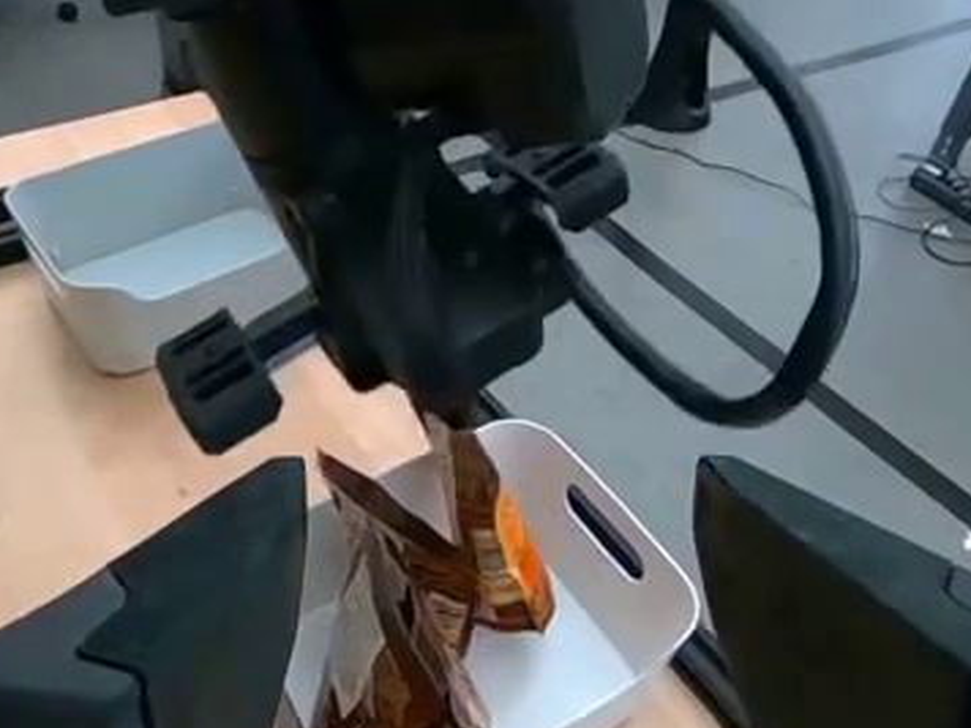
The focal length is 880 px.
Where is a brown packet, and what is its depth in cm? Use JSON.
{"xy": [516, 603], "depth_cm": 37.6}
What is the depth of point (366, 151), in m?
0.26
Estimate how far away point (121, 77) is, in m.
2.63
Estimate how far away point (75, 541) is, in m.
0.48
